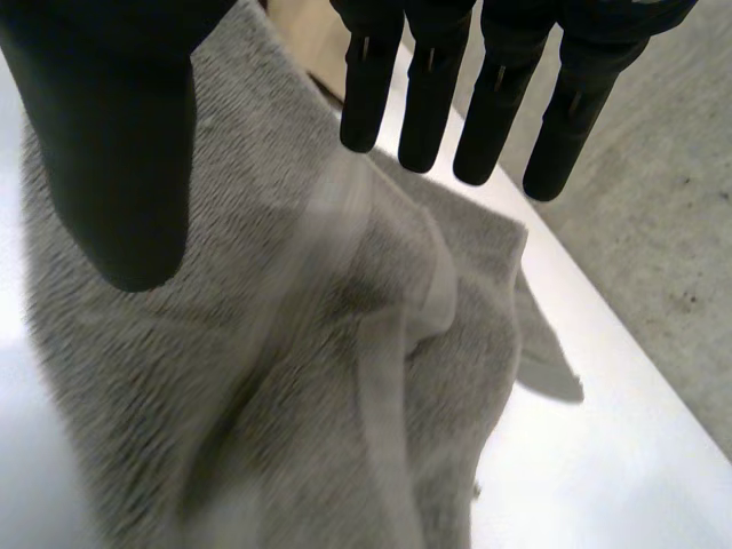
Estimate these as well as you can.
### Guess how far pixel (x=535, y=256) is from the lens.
Roughly 49.7cm.

